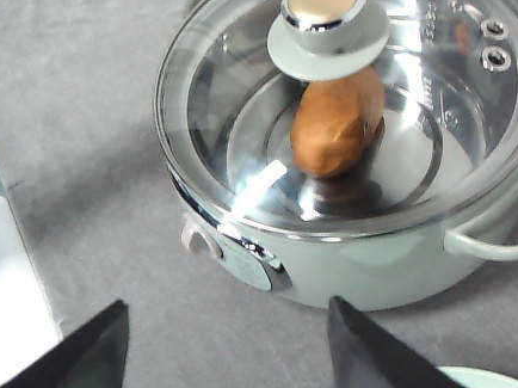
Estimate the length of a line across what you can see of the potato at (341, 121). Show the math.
Actual span ≈ 6.0 cm
Edge pixels: (299, 107), (375, 133)
Span in the image = √((375 - 299)² + (133 - 107)²) = 80 px
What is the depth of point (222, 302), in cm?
42.7
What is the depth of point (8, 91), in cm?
62.1
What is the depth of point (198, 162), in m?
0.351
